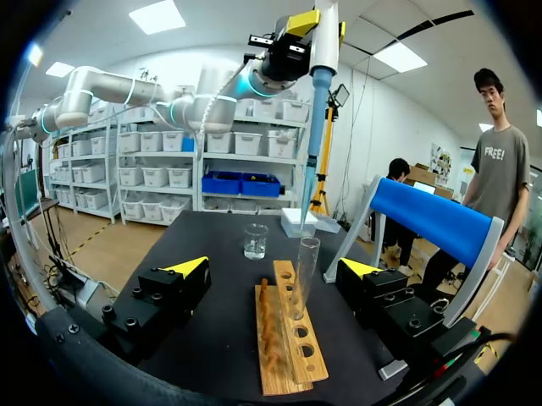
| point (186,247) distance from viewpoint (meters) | 0.47 |
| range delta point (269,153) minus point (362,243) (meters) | -0.34 |
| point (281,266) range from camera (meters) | 0.32 |
